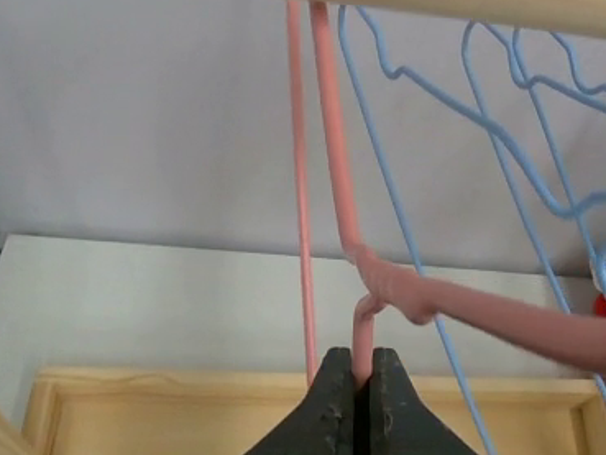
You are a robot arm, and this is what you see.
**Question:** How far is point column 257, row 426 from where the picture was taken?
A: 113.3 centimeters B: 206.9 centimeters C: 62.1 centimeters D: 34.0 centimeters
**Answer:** C

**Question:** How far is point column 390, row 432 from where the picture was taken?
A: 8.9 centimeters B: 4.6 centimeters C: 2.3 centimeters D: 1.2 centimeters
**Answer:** A

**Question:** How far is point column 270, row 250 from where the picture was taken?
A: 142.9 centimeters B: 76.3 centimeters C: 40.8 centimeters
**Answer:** B

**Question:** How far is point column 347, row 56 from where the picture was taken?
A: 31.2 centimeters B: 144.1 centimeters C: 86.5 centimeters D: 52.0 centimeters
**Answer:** D

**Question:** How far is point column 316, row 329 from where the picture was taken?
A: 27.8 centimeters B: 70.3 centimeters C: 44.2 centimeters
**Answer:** B

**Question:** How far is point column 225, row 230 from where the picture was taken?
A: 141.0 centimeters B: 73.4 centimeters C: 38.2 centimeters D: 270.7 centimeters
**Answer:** B

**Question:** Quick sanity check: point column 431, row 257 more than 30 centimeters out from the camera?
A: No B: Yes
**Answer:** B

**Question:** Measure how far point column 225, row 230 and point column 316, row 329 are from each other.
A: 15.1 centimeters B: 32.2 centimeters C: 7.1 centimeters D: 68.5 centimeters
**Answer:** A

